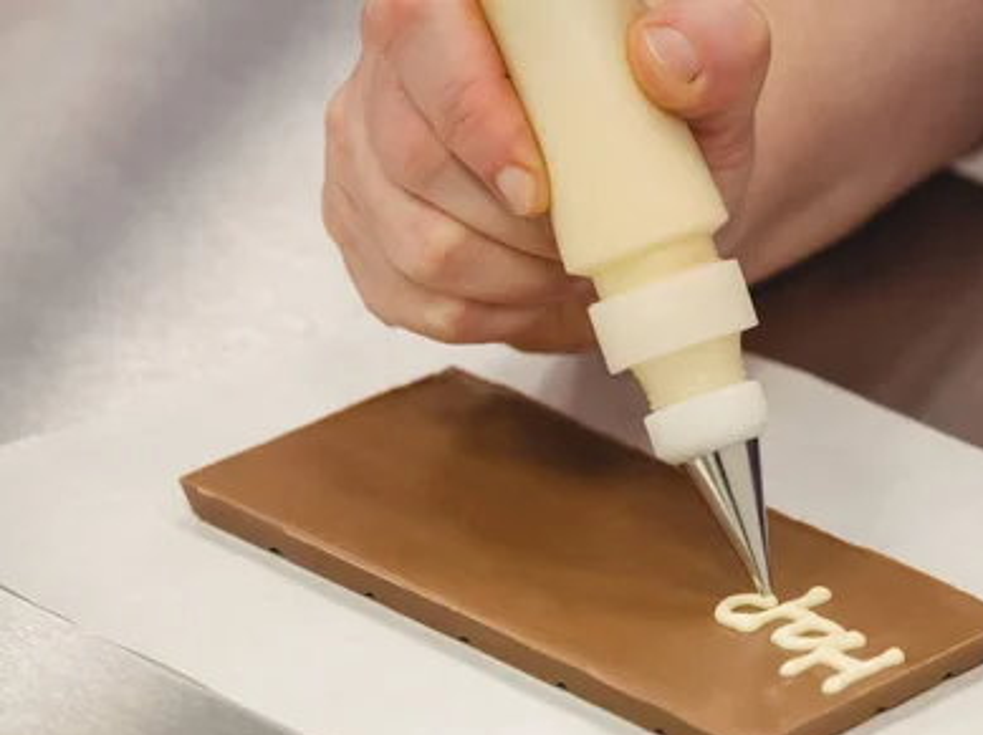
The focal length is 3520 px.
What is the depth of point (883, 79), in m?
0.77
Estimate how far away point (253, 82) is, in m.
0.84
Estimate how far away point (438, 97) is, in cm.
63.8
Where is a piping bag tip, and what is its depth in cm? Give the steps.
Location: (739, 503)
Endpoints: (721, 450), (766, 594)
Size in the image = √((766 - 721)² + (594 - 450)²) = 151 px
Actual size ≈ 2.7 cm
Distance from the camera = focal length · actual size / size in the image = 3520 · 2.7 / 151 = 62.9 cm
